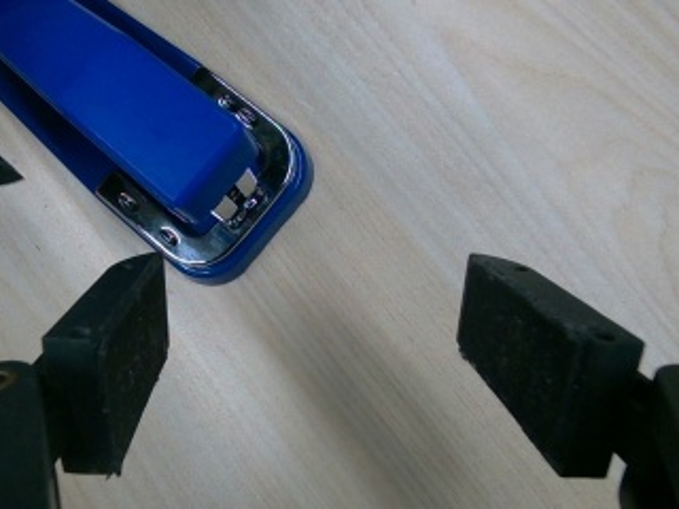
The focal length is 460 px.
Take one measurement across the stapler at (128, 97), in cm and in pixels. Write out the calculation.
Actual size ≈ 5.3 cm
Edge pixels: (68, 166), (172, 47)
Size in pixels = √((172 − 68)² + (166 − 47)²) = 158 px
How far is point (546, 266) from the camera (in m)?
0.143
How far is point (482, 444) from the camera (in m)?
0.140
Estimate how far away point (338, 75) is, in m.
0.157
